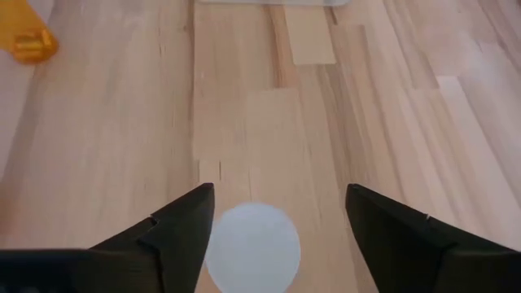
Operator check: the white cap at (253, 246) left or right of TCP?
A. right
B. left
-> B
